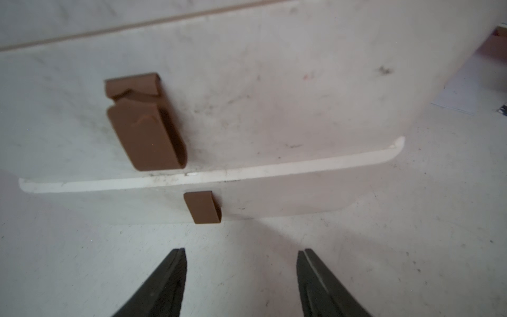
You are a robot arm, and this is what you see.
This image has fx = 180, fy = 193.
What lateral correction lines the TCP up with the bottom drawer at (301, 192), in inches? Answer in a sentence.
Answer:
The arm's lateral step to align the jaws with the bottom drawer at (301, 192) is 1.5 in right.
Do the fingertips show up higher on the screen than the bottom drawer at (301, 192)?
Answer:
No.
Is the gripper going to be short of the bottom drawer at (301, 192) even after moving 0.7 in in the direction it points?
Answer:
Yes
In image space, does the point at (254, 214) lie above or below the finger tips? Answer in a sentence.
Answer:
The point at (254, 214) appears above the finger tips in the 2D image.
